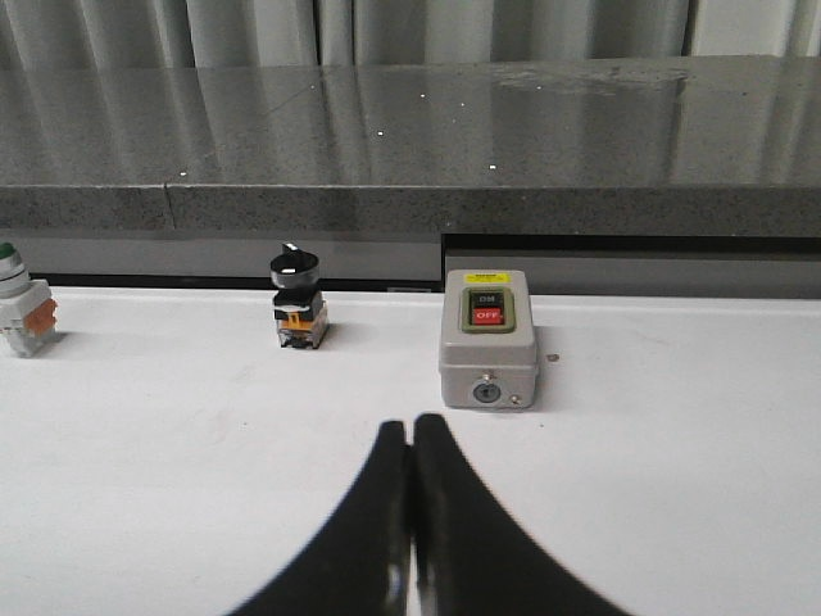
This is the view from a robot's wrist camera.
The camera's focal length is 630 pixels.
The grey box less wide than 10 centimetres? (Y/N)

Y.

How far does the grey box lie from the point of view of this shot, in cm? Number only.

38.1

